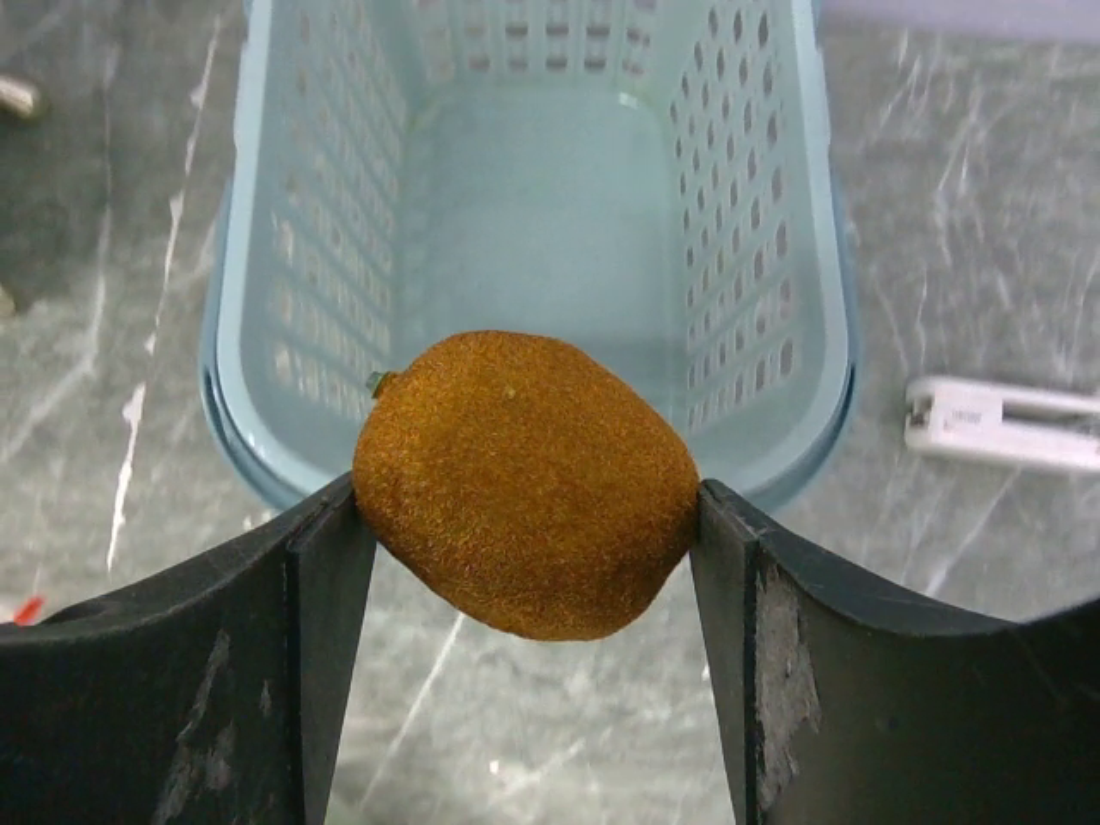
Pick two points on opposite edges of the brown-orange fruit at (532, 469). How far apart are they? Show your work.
True size ≈ 5.5 cm
Edges: (442, 597), (604, 370)
Apparent size = √((604 - 442)² + (597 - 370)²) = 279 px
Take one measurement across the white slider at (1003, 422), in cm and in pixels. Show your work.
True size ≈ 4.1 cm
Edges: (999, 463), (1008, 386)
Apparent size = √((1008 - 999)² + (463 - 386)²) = 78 px
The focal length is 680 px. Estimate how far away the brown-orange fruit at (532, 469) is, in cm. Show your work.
Distance from the camera = focal length · true size / apparent size = 680 · 5.5 / 279 = 13.4 cm
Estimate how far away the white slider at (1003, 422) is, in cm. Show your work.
Distance from the camera = focal length · true size / apparent size = 680 · 4.1 / 78 = 35.7 cm
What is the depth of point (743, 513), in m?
0.118
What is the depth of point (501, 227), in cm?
38.5
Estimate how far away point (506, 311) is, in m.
0.376
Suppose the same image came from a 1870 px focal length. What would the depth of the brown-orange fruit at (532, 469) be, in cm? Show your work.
Distance from the camera = focal length · true size / apparent size = 1870 · 5.5 / 279 = 36.9 cm
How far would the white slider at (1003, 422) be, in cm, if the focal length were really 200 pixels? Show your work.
Distance from the camera = focal length · true size / apparent size = 200 · 4.1 / 78 = 10.5 cm
